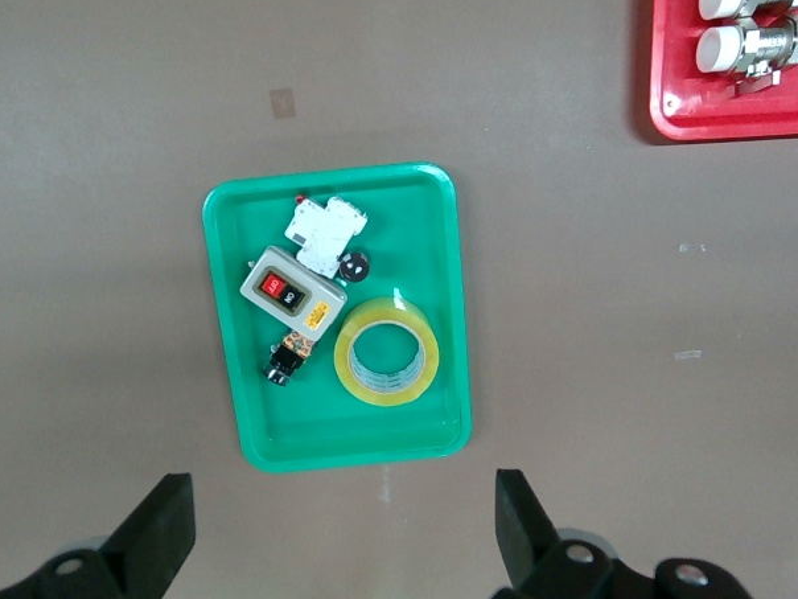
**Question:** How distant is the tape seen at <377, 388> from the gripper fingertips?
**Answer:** 39.4 cm

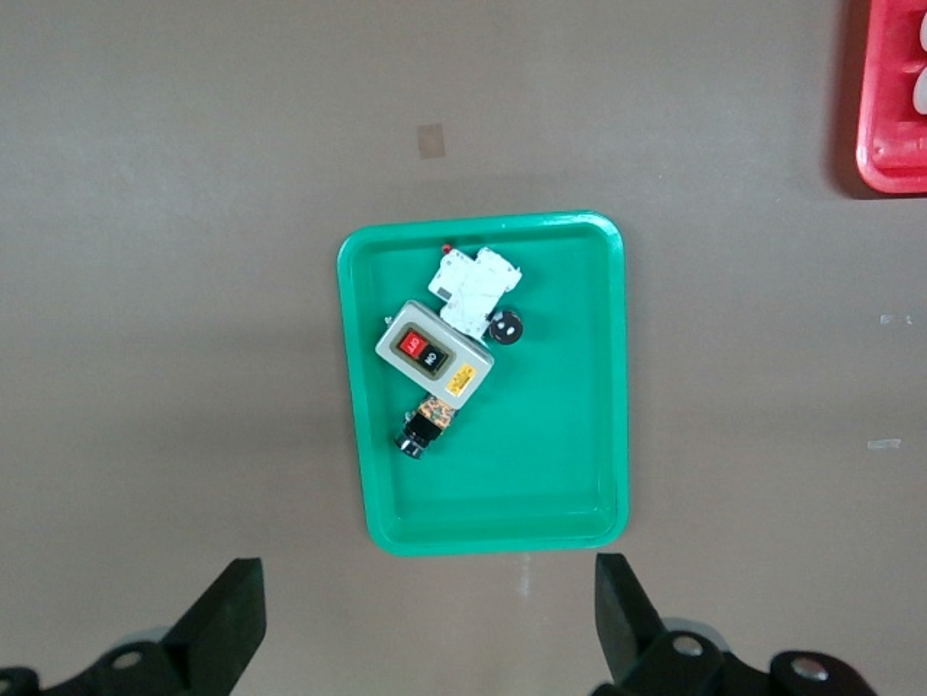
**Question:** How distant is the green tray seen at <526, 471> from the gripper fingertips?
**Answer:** 42.5 cm

